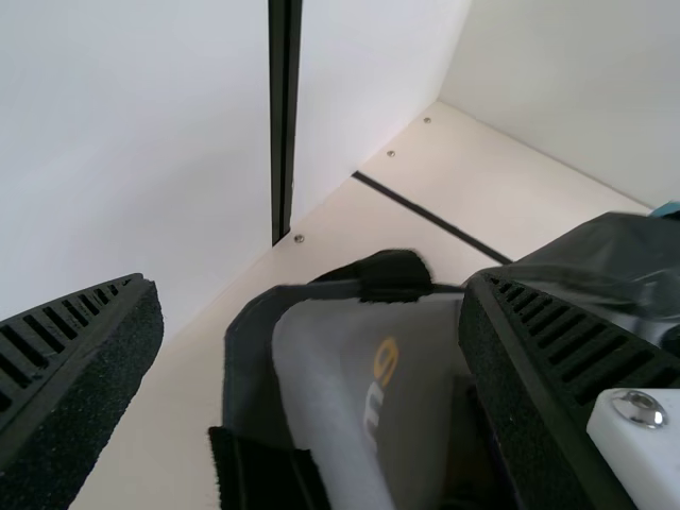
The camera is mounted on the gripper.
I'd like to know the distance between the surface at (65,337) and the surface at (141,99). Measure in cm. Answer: It's about 23.3 centimeters.
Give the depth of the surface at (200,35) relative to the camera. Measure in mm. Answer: I'd say 284 millimeters.
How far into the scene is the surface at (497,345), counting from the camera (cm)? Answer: About 9.0 centimeters.
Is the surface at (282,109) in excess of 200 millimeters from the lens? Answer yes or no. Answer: Yes.
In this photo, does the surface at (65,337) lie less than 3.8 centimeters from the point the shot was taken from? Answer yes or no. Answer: No.
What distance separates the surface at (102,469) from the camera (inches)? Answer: It's roughly 15.3 inches from the lens.
